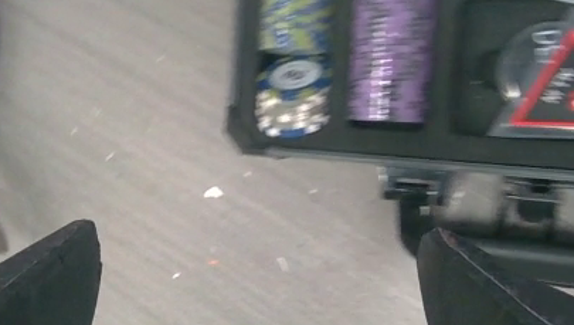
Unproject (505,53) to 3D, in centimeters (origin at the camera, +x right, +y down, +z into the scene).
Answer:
(11.0, -5.5, 31.2)

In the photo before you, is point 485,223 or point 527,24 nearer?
point 527,24

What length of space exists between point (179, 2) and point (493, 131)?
0.727 feet

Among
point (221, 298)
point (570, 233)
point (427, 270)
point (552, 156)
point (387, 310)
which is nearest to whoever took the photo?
point (427, 270)

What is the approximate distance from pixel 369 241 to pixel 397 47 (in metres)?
0.13

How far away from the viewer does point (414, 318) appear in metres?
0.37

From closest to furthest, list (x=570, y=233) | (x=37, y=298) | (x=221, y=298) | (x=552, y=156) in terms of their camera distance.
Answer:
(x=37, y=298) → (x=552, y=156) → (x=570, y=233) → (x=221, y=298)

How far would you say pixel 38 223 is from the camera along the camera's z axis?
0.45 meters

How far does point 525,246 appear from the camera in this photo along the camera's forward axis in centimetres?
32.8

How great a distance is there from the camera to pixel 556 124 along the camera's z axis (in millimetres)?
295

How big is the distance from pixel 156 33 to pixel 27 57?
0.355 ft

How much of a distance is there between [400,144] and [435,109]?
0.080ft

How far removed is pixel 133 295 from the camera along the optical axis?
0.42 m

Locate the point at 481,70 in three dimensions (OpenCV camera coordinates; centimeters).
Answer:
(9.8, -4.7, 31.4)

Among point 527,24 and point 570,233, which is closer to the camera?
point 527,24

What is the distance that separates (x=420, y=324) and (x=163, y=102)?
0.22 m

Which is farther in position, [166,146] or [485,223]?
[166,146]

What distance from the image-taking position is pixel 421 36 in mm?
300

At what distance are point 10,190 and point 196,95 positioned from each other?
6.64 inches

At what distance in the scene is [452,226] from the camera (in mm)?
349

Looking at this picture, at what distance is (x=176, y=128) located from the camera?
0.41 meters

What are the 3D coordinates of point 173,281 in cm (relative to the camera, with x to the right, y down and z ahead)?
(-7.7, 8.1, 41.5)

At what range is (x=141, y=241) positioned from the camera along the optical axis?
42.2 centimetres
